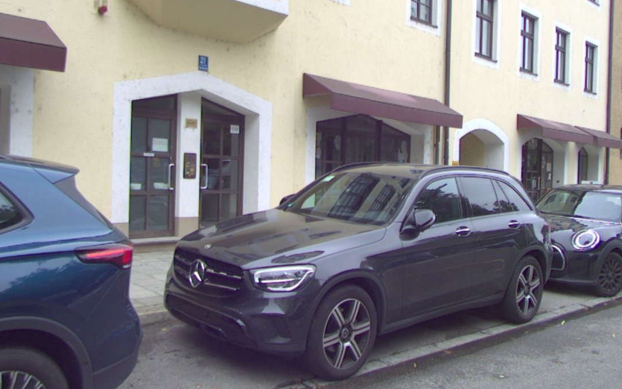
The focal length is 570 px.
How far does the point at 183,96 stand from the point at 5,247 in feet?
24.0

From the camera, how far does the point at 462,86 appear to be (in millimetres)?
15698

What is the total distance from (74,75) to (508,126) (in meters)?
13.6

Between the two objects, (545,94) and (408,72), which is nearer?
(408,72)

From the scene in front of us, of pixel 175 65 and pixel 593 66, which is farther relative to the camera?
pixel 593 66

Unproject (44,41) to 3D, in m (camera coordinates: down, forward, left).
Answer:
(-1.85, 6.84, 3.34)

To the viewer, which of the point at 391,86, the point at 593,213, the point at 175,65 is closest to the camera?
the point at 593,213

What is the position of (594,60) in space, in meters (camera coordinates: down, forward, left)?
(-5.11, 23.14, -11.13)

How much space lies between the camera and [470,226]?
5.57 meters

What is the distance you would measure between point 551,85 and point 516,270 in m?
15.6

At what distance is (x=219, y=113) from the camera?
11813 millimetres

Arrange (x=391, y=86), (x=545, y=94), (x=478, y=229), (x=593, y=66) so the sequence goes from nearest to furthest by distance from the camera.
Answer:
(x=478, y=229)
(x=391, y=86)
(x=545, y=94)
(x=593, y=66)

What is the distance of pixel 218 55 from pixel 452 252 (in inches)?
241

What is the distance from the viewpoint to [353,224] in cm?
489

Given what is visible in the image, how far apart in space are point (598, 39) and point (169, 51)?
1949 centimetres

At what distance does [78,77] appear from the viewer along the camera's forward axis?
26.2ft

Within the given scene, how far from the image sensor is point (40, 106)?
7.61m

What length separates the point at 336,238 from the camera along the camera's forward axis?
4470 millimetres

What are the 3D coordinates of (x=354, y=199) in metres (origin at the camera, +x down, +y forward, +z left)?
(0.06, 6.66, -0.50)

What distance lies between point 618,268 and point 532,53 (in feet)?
42.9

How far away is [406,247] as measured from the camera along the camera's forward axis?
477 centimetres

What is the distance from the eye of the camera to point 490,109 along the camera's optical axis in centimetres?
1690

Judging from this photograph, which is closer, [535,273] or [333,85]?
[535,273]
